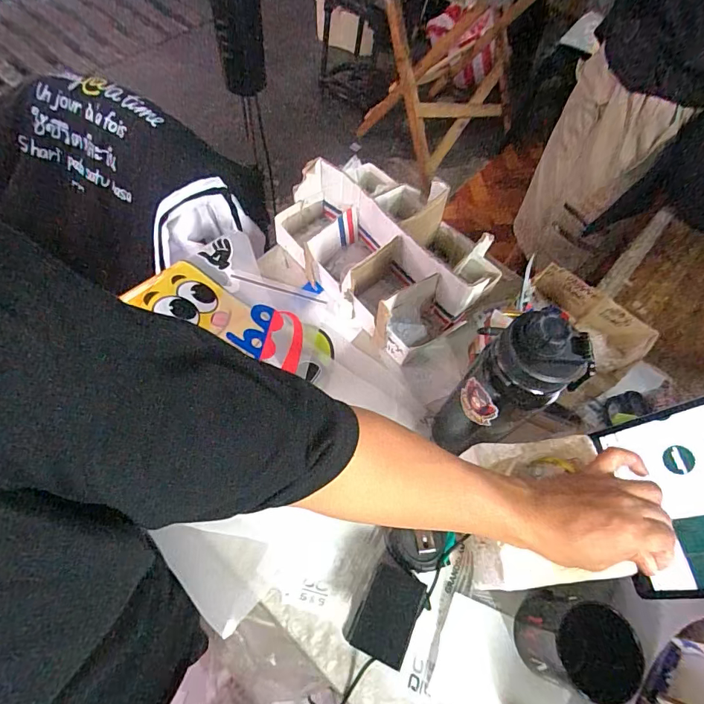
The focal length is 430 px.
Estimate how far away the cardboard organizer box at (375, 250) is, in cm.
65.1
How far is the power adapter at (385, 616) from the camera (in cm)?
45.8
